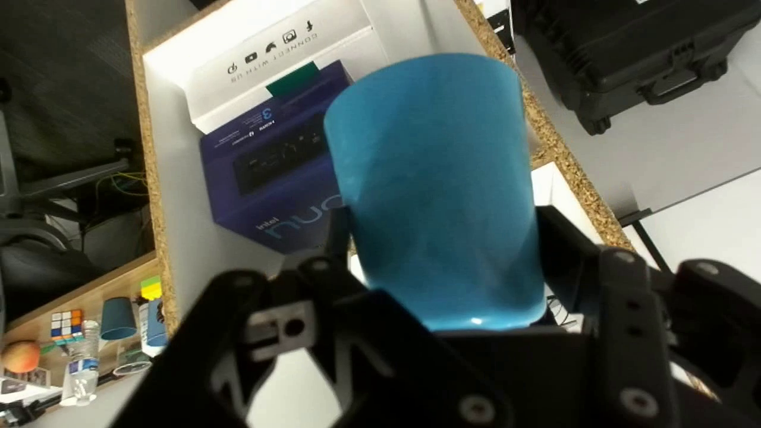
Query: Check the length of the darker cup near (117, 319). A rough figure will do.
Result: roughly 98mm
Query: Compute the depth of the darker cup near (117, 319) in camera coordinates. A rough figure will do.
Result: roughly 1005mm
